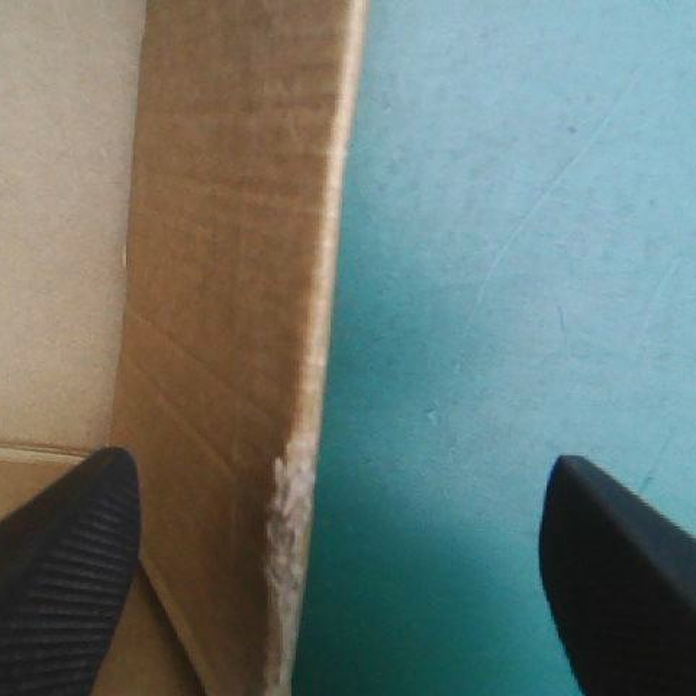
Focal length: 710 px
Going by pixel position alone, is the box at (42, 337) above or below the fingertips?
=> The box at (42, 337) appears above the fingertips in the frame.
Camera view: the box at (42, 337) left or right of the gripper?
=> I'd say left.
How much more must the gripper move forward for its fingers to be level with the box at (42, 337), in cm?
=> The box at (42, 337): 8.0 cm.
